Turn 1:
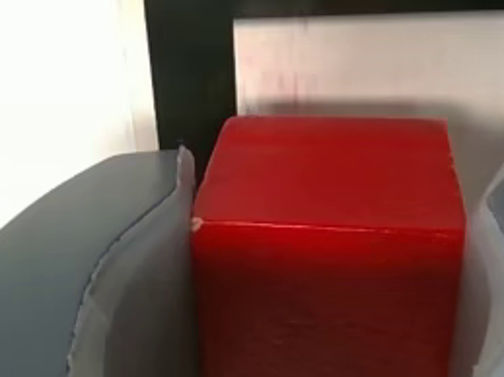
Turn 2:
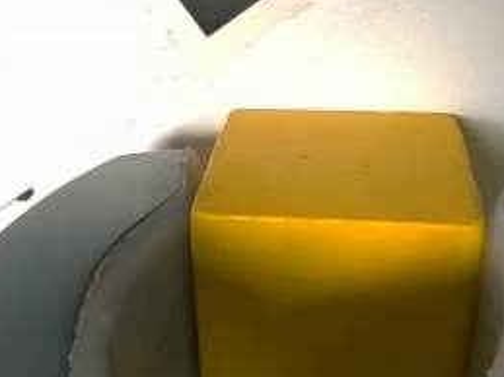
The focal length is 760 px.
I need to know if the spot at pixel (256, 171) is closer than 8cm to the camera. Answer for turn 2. No
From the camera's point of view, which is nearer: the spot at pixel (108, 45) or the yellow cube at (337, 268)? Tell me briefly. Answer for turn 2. Pretty sure it's the yellow cube at (337, 268).
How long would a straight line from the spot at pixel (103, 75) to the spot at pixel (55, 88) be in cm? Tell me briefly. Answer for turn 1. Best guess: 1.2cm.
